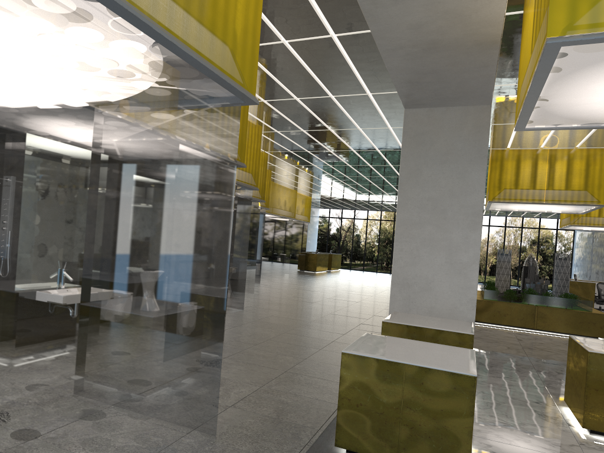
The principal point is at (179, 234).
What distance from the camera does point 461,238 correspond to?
33.7 ft

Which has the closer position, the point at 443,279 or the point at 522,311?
the point at 443,279

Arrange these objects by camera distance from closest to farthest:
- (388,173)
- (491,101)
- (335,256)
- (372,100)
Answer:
(491,101) → (372,100) → (388,173) → (335,256)

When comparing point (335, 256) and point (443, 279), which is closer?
point (443, 279)

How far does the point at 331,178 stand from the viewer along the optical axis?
2732 cm

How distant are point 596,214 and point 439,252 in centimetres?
1973

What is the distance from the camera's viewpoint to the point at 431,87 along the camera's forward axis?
9312 millimetres

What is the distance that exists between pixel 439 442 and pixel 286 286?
68.7ft

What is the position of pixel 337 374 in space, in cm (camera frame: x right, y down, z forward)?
(281, 251, 898)

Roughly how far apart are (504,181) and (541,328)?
4.90 metres

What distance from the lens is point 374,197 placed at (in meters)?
35.6

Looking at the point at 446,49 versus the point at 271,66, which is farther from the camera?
the point at 271,66

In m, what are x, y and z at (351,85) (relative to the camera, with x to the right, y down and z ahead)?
(3.88, -3.33, 11.30)

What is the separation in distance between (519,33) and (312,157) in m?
13.1

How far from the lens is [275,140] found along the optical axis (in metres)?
18.2

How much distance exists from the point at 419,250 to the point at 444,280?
766mm

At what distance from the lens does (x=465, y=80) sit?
29.0 ft

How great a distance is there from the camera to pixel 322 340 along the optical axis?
1211cm

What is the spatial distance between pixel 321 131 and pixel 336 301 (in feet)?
25.5

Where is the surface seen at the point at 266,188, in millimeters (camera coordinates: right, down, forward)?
(4464, -2335, 25714)

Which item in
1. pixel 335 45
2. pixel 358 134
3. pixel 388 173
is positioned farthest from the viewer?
pixel 388 173

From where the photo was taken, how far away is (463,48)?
7.47 metres

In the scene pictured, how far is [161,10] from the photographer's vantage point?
13.2 ft
